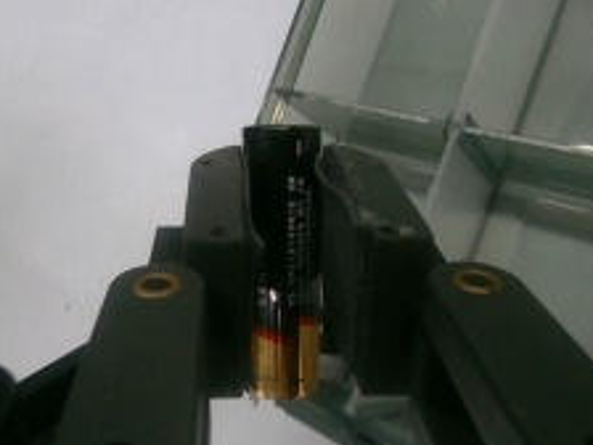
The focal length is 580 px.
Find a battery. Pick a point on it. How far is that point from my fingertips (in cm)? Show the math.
Where the fingertips would meet: at (285, 242), depth ~ 11.2 cm
Battery: at (281, 290), depth ~ 8.8 cm
Forward = object depth - fingertip depth = 8.8 - 11.2 = -2.4 cm
Right of the fingertips ~ -0.2 cm
Down from the fingertips ~ 0.6 cm
Total distance = sqrt(forward**2 + right**2 + down**2) = sqrt((-2.4)**2 + (-0.2)**2 + 0.6**2) = 2.5 cm
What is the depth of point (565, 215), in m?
0.139
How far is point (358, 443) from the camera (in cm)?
12.6
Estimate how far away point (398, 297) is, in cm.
7.4
